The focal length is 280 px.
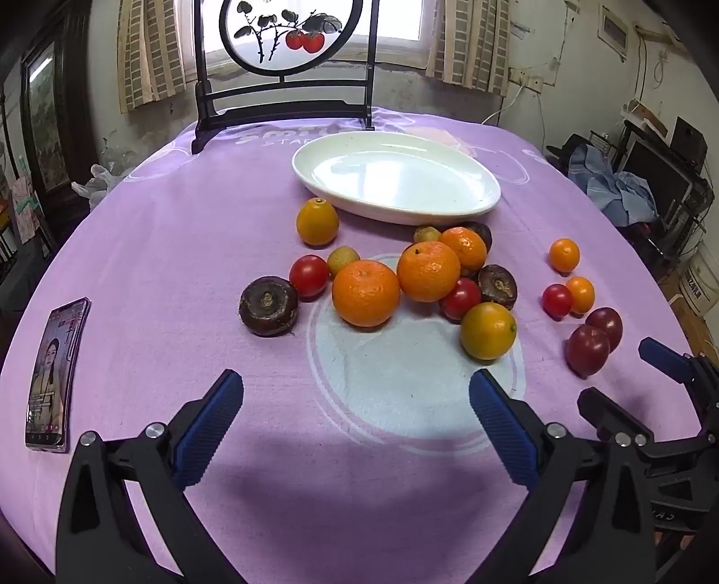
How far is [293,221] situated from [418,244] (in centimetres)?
14.0

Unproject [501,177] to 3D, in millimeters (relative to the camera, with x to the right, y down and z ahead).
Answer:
(235, -190, 372)

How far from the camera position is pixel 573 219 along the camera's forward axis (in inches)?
12.46

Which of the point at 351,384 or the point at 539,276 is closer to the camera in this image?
the point at 351,384

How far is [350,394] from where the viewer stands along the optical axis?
6.23 inches

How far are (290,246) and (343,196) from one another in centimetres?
6.6

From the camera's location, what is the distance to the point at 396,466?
130mm

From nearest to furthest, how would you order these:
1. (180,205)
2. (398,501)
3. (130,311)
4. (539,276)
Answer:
1. (398,501)
2. (130,311)
3. (539,276)
4. (180,205)

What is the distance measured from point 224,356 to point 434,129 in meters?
0.556

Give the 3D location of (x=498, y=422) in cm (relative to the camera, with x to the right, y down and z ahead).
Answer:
(5.1, 4.5, 8.1)

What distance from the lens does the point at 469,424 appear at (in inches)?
5.73

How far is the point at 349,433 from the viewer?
0.466 ft

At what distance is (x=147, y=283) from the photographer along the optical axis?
205 millimetres

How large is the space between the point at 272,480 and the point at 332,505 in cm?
3.5

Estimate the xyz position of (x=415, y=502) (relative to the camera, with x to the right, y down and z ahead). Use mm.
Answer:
(32, 111, 115)

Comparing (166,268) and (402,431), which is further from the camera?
(166,268)

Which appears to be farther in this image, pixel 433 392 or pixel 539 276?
pixel 539 276

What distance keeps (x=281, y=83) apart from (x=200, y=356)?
51.4 cm

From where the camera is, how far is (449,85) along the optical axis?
2.837ft

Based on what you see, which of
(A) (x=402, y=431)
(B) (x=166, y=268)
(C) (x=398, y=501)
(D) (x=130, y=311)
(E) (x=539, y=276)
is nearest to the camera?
(C) (x=398, y=501)

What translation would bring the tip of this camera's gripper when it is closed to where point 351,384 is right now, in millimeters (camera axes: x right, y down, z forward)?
(-2, 19, 32)

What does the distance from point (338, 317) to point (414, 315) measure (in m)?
0.055

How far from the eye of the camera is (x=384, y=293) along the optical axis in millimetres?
171

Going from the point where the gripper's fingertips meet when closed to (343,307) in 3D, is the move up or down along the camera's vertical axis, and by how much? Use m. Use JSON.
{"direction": "up", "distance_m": 0.027}

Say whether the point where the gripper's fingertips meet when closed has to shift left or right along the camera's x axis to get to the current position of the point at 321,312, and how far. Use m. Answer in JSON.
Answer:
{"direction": "left", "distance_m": 0.024}

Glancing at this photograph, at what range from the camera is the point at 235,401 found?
0.101m

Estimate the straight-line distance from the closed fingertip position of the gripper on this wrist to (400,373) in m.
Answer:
0.050
